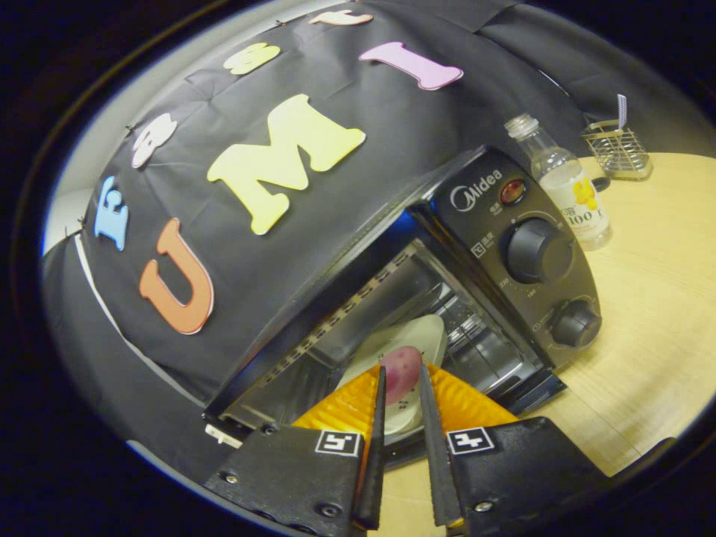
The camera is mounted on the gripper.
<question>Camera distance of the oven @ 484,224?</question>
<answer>0.090 m</answer>
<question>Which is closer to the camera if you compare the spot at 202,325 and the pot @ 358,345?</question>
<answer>There isn't a pot in this view.</answer>
